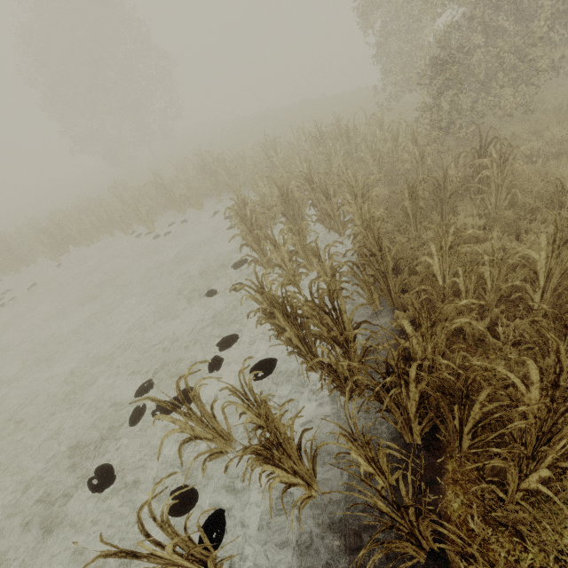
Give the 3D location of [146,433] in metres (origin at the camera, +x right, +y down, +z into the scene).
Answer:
(-2.58, 2.81, 5.34)

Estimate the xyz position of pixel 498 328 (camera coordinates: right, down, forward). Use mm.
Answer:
(3190, 667, 4227)

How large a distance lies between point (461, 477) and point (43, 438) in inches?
311

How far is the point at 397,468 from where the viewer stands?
134 inches

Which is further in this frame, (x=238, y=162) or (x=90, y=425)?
(x=238, y=162)

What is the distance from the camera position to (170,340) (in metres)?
7.16

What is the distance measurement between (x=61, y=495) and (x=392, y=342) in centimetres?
626

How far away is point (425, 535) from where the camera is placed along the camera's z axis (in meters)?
2.44

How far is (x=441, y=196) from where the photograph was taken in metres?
5.98

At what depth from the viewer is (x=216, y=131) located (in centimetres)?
3161

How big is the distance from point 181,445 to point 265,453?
4.78 ft

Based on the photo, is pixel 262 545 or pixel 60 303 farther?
pixel 60 303

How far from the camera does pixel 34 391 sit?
7.54 metres

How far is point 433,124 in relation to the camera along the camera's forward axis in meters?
8.12

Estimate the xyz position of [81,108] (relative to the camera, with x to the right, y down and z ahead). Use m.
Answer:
(-17.66, -15.27, 24.73)

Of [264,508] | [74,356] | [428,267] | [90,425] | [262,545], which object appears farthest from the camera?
[74,356]

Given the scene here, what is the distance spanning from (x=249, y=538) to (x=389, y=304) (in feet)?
13.1

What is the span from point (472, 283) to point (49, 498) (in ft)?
25.7

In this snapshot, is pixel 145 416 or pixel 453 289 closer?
pixel 453 289

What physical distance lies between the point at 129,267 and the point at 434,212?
35.9ft

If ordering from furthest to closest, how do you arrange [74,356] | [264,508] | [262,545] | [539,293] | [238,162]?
[238,162]
[74,356]
[539,293]
[264,508]
[262,545]
